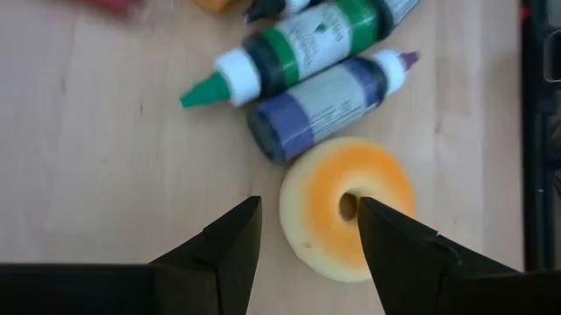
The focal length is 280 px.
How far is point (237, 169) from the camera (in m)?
0.170
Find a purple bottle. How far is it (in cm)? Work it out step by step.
Position in the image: (296, 118)
Endpoints: (322, 72), (352, 123)
Span in the image = sqrt((352 - 322)**2 + (123 - 72)**2) = 59 px
Actual span ~ 3.6 cm
Distance from the camera = focal length * actual span / span in the image = 280 * 3.6 / 59 = 17.1 cm
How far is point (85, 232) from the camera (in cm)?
14.3
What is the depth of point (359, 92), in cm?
16.6
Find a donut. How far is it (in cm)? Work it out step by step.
Position in the image: (347, 171)
Endpoints: (304, 261), (381, 148)
Span in the image = sqrt((381 - 304)**2 + (261 - 148)**2) = 137 px
Actual span ~ 8.2 cm
Distance from the camera = focal length * actual span / span in the image = 280 * 8.2 / 137 = 16.8 cm
